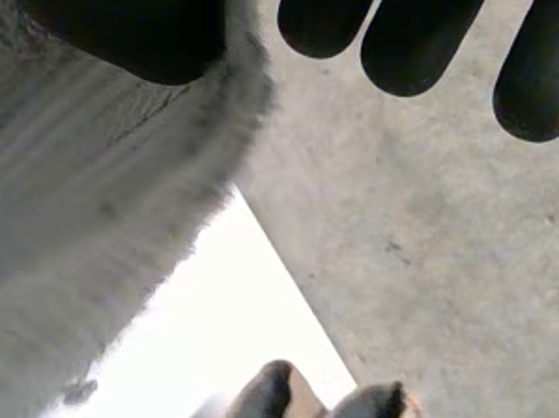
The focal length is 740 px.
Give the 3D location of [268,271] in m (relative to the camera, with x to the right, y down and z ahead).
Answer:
(-0.010, 0.058, 0.718)

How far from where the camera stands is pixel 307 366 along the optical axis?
2.260ft

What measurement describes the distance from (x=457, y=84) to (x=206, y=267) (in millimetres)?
272

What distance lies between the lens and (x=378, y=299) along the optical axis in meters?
0.728

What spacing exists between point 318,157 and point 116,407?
0.328m

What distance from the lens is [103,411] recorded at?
460mm

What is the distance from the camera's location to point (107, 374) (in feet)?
1.566

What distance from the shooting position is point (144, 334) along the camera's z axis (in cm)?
52.3

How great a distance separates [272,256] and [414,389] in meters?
0.188

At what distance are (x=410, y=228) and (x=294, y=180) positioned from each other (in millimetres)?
122

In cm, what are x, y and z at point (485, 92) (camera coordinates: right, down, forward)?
(18.3, -10.3, 64.0)

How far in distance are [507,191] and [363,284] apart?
16.8cm

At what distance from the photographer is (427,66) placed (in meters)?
0.132

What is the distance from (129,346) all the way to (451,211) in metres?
0.322

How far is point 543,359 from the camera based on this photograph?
2.235 feet

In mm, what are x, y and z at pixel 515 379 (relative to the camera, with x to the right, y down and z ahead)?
(218, 157, 697)

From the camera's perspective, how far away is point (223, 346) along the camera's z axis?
593mm

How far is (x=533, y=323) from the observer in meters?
0.676
